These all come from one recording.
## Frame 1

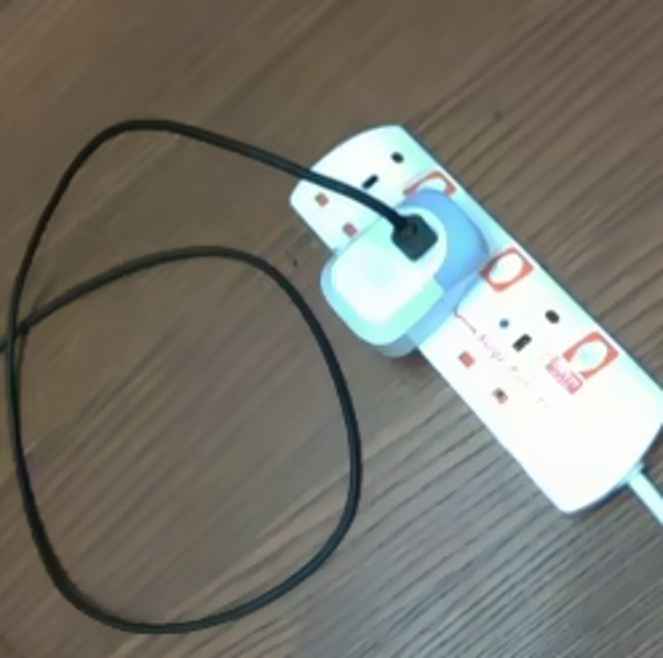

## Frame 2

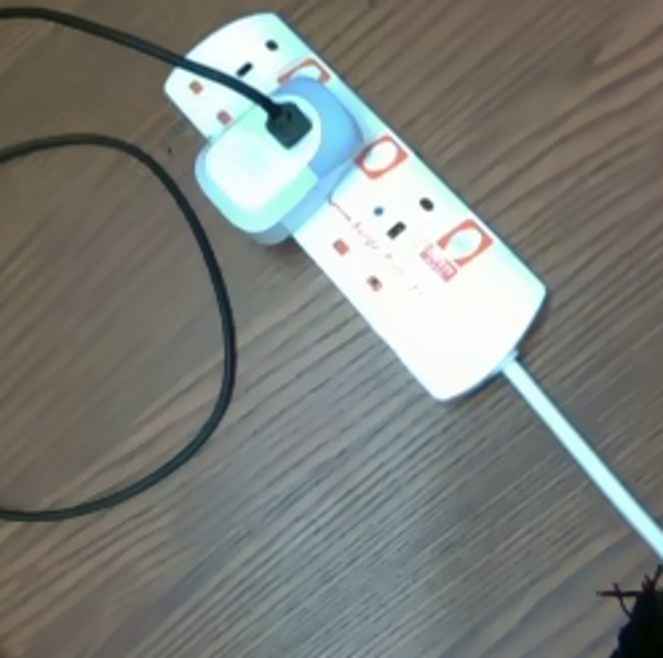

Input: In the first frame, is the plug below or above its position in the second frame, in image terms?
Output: Below.
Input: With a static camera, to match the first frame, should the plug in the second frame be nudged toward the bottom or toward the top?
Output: Toward the bottom.
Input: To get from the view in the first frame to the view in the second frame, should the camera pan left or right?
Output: Right.
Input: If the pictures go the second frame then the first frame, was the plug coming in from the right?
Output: No.
